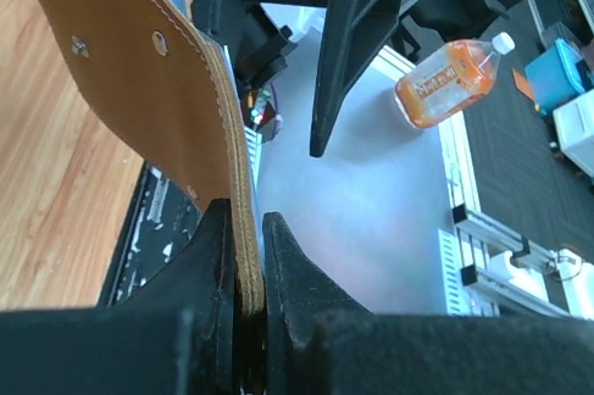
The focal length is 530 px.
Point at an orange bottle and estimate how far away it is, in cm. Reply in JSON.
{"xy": [450, 81], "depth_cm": 84.0}
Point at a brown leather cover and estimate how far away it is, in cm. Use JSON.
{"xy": [159, 96], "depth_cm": 14.2}
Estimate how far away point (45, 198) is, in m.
0.48
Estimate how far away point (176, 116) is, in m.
0.14
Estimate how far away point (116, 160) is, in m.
0.54
